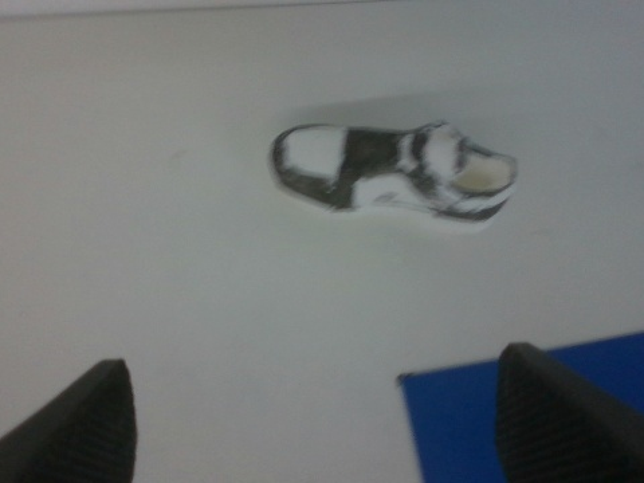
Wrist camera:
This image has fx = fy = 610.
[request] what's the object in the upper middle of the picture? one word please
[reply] shoe
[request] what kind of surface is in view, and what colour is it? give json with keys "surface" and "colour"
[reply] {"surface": "flat, plain surface", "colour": "greyish white"}
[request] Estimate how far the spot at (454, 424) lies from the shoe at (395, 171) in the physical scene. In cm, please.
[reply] roughly 16.7 centimetres
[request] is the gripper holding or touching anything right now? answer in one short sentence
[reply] the gripper doesn't seem to be holding anything.
